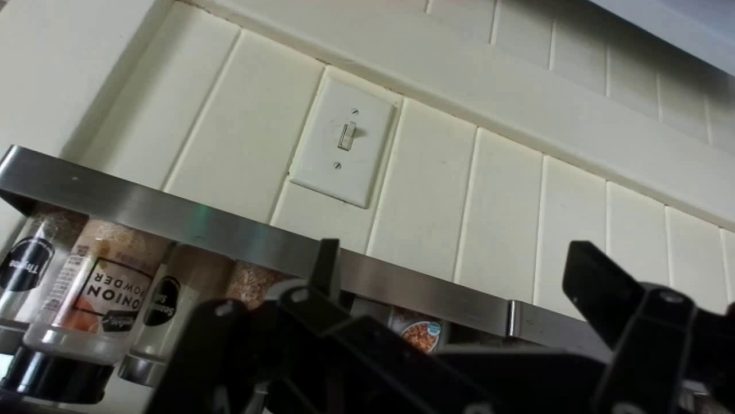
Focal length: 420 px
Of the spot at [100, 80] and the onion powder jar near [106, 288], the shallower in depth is the onion powder jar near [106, 288].
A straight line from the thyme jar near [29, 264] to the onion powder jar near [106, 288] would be 2.3 in long.
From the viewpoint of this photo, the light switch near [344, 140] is 14.8 in away.
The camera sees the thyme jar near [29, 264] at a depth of 9.3 in.
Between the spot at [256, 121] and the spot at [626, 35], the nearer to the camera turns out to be the spot at [256, 121].
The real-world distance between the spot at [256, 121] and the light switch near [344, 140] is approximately 3.0 in.
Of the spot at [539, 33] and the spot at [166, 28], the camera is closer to the spot at [166, 28].
